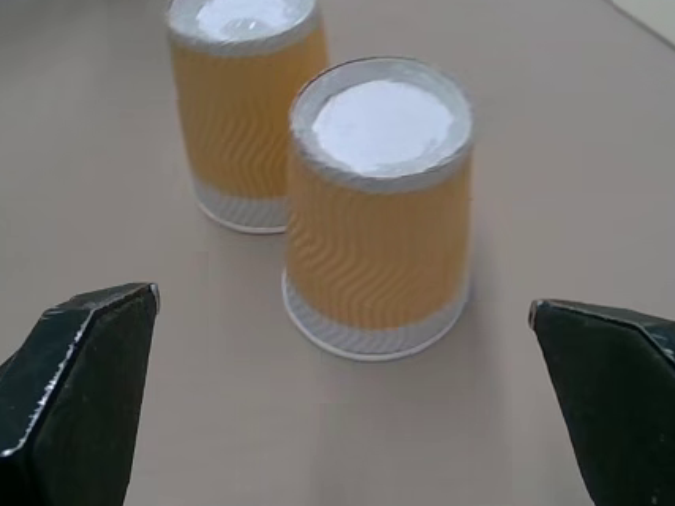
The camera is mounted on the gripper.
How far away from the viewer does the surface at x=628, y=49 sit? Use centimeters. Reply in plain English.
That's 34.9 cm.
How far away from the viewer does the surface at x=367, y=358 sit? Use centimeters. Reply in plain English.
That's 23.2 cm.
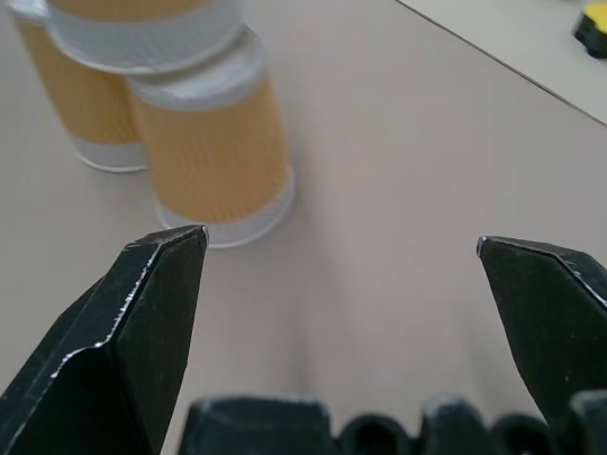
How far away from the viewer does the surface at x=238, y=42 sit? Use centimeters. Reply in plain English.
That's 16.2 cm.
How far away from the viewer does the surface at x=453, y=42 sit? Use centimeters. Reply in plain English.
That's 32.9 cm.
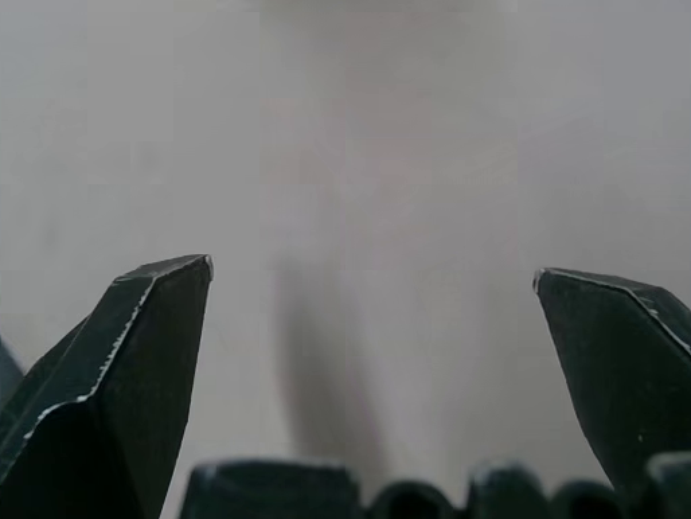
How far away from the viewer does the surface at x=608, y=465 sit? Use centimeters. Reply in plain English.
That's 8.0 cm.
How far away from the viewer does the surface at x=585, y=292 sit? Use centimeters. Reply in plain English.
That's 8.5 cm.
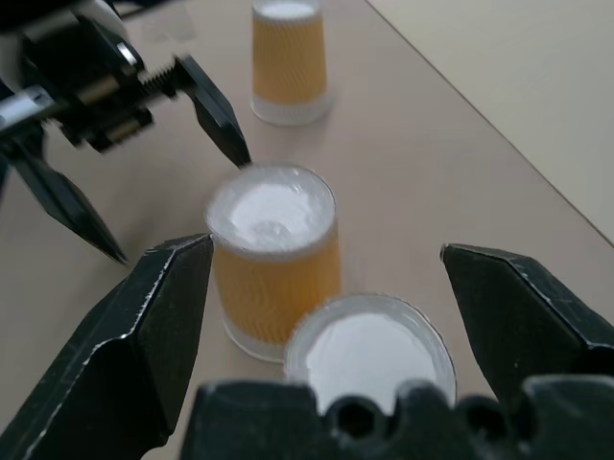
How far away from the viewer does the surface at x=266, y=309 sit? Use centimeters. Reply in plain English.
That's 18.1 cm.
How far away from the viewer does the surface at x=532, y=306 sit? Use centimeters. Reply in plain English.
That's 6.8 cm.
